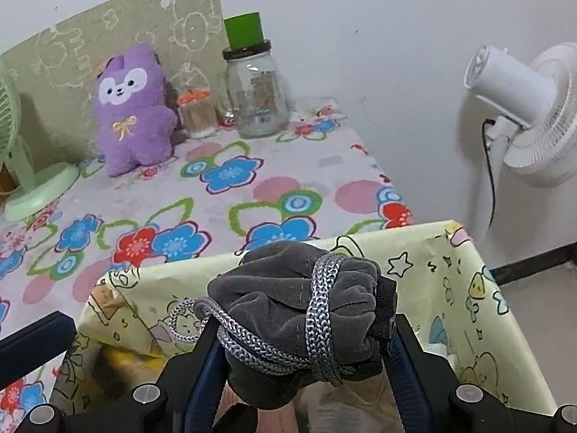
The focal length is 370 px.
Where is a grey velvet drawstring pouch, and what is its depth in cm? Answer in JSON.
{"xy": [302, 312], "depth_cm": 10.5}
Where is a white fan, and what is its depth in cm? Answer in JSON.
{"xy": [555, 106], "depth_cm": 48.3}
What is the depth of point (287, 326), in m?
0.102
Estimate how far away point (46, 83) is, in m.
0.531
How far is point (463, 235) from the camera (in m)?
0.163
